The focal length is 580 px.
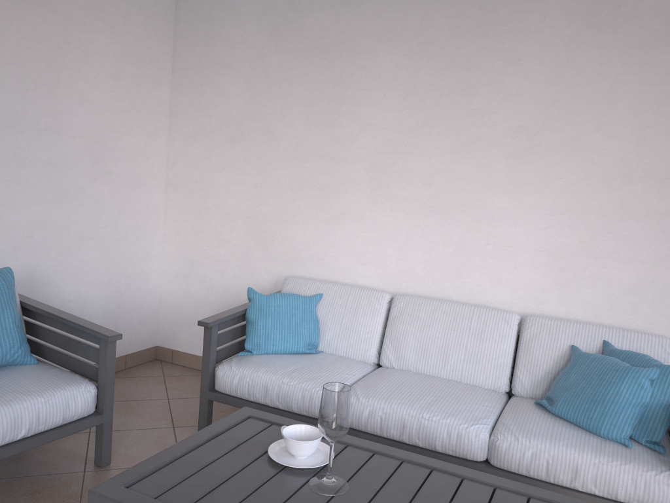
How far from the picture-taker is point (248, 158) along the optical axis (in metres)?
3.65

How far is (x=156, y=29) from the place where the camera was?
3.69 m

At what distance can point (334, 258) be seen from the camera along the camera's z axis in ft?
11.3

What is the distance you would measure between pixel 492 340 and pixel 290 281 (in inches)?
46.3

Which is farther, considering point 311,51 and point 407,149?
point 311,51

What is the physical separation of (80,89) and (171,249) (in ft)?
3.89

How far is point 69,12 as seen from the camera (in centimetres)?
310

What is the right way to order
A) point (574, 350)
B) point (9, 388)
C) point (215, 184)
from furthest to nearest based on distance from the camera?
point (215, 184), point (574, 350), point (9, 388)

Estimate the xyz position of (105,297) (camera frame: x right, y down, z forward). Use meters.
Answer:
(-1.41, 0.28, 3.58)

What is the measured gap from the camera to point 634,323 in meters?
2.78

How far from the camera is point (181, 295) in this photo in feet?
12.9

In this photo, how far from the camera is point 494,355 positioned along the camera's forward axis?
2793 millimetres

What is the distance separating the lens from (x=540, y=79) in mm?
2893

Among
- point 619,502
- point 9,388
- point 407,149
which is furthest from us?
point 407,149

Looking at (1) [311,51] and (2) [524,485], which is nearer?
(2) [524,485]

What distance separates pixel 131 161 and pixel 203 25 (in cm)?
99

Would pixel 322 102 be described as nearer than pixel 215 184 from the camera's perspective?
Yes

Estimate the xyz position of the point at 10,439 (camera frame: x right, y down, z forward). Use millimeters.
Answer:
(-1202, 698, 2152)

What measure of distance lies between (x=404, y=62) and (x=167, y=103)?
164 centimetres

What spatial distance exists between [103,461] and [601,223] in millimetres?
2545

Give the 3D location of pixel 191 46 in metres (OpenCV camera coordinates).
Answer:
(-0.94, -1.33, 3.78)

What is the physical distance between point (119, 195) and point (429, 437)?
93.2 inches

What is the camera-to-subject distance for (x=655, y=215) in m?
2.71
